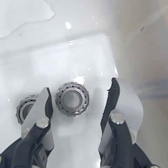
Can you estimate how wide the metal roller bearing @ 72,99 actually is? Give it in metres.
0.036 m
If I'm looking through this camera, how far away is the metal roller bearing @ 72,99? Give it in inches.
5.6 in
